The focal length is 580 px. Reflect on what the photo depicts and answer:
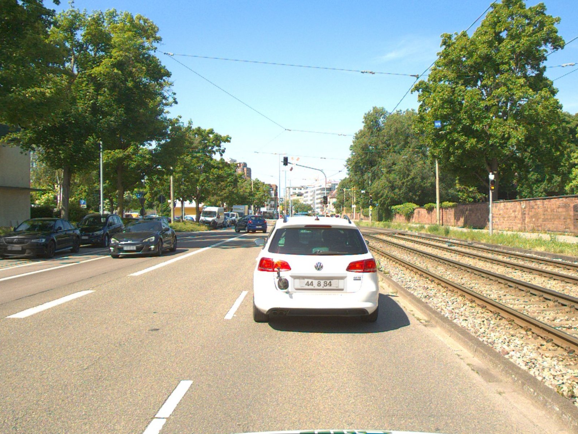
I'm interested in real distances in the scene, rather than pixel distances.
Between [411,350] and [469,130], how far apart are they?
40432 millimetres

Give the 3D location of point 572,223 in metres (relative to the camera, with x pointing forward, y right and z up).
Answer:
(30.36, 15.05, -0.32)

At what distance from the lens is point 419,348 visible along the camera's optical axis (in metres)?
6.57

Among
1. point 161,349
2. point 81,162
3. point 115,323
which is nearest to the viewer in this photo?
point 161,349

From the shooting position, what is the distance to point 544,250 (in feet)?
66.8

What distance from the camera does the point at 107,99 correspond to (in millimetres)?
32894

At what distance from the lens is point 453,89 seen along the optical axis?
42.2 metres

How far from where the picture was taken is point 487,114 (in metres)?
45.8

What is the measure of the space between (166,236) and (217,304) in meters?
14.7

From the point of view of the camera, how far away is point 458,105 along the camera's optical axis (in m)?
42.6

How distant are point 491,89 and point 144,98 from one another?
25883 mm

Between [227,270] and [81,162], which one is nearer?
[227,270]

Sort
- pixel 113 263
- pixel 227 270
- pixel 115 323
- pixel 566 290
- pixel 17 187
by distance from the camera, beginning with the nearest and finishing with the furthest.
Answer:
pixel 115 323 < pixel 566 290 < pixel 227 270 < pixel 113 263 < pixel 17 187

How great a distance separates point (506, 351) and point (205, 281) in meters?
7.89

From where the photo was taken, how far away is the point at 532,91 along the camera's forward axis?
43119 millimetres

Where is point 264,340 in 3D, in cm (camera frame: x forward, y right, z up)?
(713, -29, -143)

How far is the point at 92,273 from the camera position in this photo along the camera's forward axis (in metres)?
15.0

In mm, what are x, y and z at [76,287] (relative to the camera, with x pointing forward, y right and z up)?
(11970, -4282, -1360)

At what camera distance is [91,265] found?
707 inches

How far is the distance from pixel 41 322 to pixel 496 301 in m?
6.88

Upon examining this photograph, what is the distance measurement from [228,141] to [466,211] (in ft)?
112

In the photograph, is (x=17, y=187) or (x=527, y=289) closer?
(x=527, y=289)

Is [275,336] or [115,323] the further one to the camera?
[115,323]
